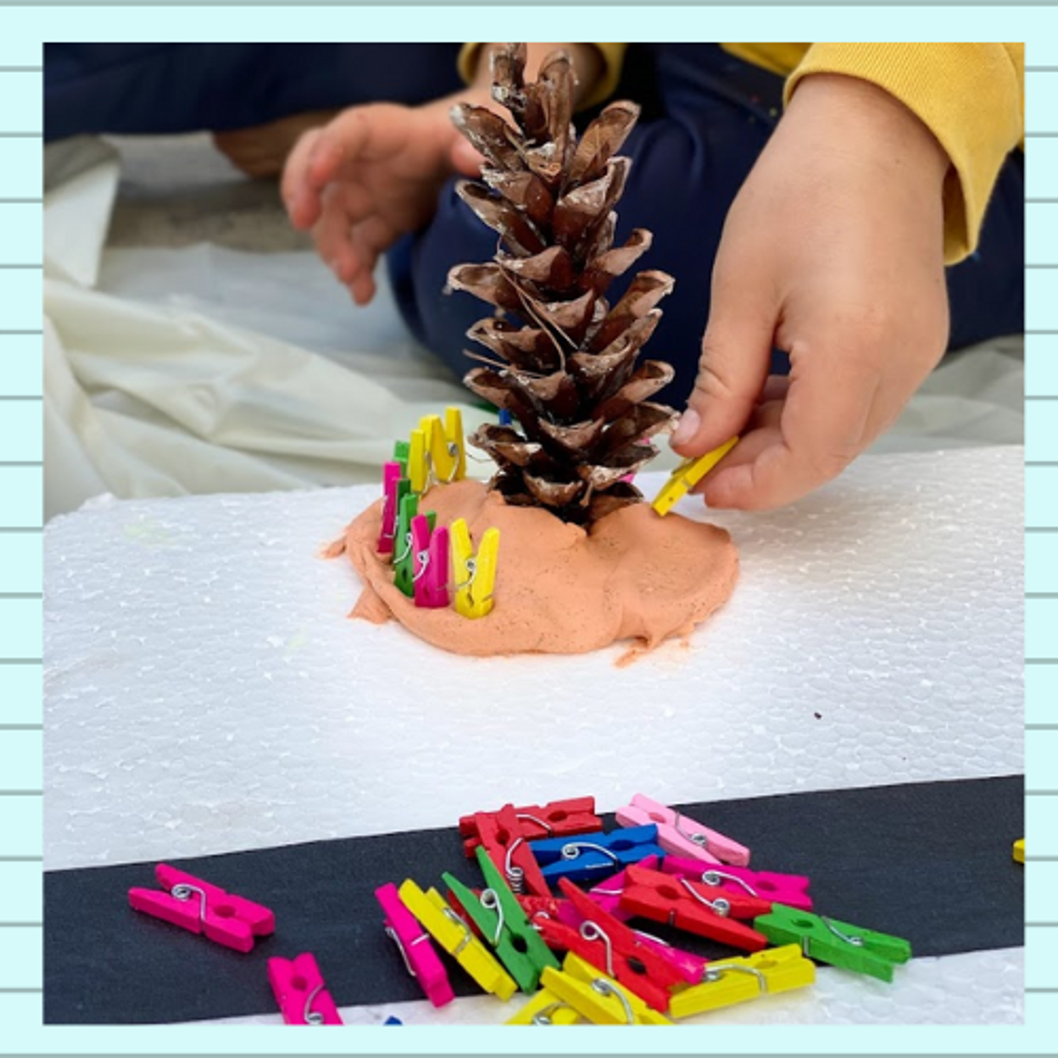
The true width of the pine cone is 5.6 cm.
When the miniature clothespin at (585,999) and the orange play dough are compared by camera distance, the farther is the orange play dough.
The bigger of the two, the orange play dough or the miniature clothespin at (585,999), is the orange play dough.
